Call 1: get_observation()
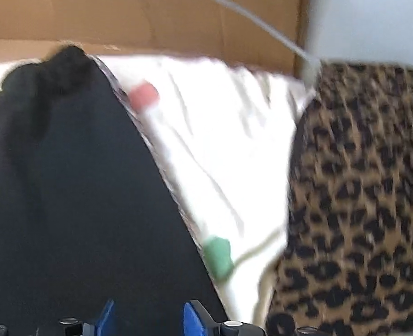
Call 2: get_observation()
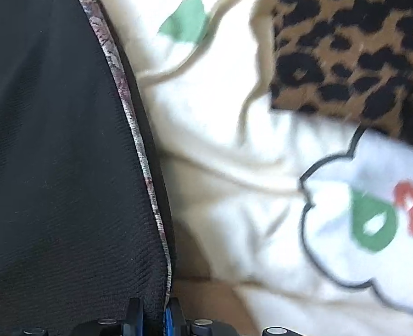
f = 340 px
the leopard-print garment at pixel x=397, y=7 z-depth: 147mm
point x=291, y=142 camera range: 177mm
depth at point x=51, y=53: 183mm
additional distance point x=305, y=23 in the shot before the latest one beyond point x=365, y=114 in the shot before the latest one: 91mm
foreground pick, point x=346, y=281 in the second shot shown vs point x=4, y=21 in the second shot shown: point x=346, y=281 in the second shot shown
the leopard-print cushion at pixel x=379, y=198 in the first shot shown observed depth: 264mm
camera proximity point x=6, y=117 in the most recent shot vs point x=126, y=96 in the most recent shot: point x=126, y=96 in the most recent shot
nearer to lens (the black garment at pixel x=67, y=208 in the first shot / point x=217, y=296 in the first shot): point x=217, y=296 in the first shot
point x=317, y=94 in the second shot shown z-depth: 156mm
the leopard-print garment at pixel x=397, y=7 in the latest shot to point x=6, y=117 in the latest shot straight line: 233mm
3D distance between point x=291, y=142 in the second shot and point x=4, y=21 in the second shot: 227mm
